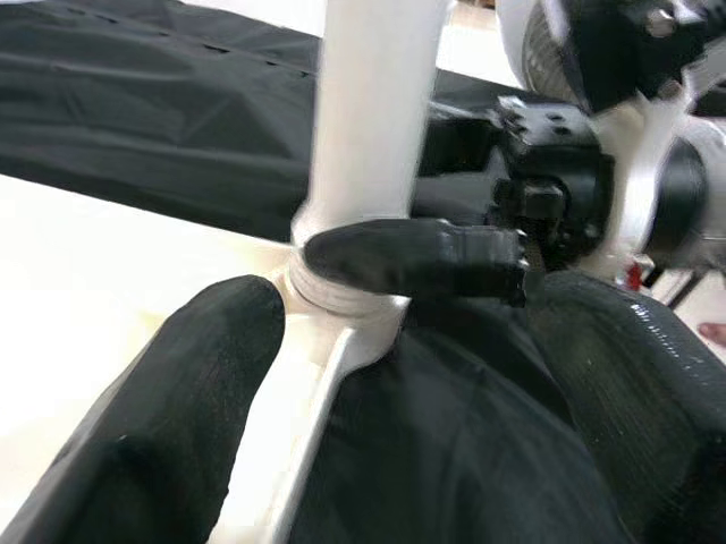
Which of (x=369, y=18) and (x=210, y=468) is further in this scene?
(x=369, y=18)

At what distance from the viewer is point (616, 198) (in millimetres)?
150

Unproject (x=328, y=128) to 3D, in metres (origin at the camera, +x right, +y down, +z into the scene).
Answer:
(-0.012, -0.045, 0.140)

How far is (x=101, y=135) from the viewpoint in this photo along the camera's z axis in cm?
24.1

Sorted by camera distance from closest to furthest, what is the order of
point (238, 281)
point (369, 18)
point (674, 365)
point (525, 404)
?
point (674, 365) < point (238, 281) < point (369, 18) < point (525, 404)

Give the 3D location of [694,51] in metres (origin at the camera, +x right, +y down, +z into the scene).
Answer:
(0.081, -0.056, 0.113)

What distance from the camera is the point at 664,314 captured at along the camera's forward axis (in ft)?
0.227

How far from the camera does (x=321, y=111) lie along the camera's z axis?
14.0 cm

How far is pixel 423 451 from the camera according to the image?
0.154 metres

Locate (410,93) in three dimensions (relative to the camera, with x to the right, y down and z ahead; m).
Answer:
(0.013, -0.054, 0.135)

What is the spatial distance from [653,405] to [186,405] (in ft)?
0.207

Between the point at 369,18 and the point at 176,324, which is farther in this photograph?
the point at 369,18

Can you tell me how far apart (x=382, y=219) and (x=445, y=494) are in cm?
8.8

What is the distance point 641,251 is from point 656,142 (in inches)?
1.57

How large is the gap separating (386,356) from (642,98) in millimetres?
120

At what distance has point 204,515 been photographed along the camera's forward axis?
0.224 feet

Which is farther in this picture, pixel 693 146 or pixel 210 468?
pixel 693 146

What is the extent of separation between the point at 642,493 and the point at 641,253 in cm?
11.9

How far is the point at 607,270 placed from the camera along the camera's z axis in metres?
0.162

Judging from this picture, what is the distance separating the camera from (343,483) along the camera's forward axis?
14.1cm

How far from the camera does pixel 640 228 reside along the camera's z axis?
151 mm

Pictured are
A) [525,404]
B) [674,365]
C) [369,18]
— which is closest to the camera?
[674,365]

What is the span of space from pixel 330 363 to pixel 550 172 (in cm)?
9.7
